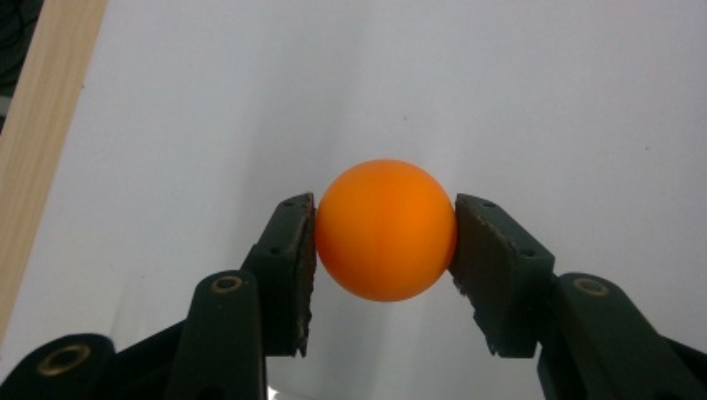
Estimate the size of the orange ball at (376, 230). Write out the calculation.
Physical size ≈ 3.6 cm
Edge pixels: (315, 230), (456, 230)
Size in the image = 456 - 315 = 141 px
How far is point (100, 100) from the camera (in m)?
0.276
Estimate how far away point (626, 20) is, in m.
0.200
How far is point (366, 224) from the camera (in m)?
0.084
